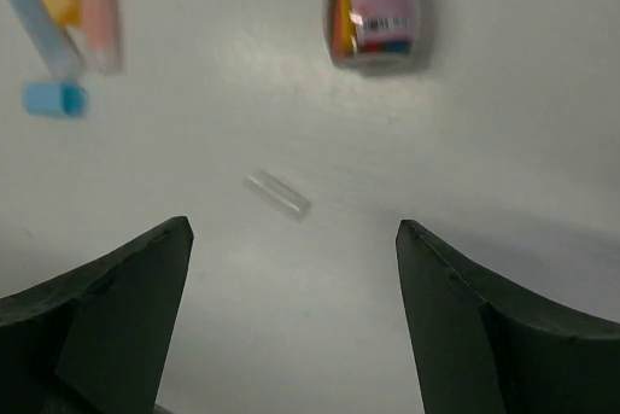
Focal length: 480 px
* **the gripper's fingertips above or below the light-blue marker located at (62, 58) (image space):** below
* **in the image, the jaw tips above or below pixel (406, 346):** above
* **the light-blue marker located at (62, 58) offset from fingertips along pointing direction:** 8.2 inches
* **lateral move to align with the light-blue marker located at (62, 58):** left 7.1 inches
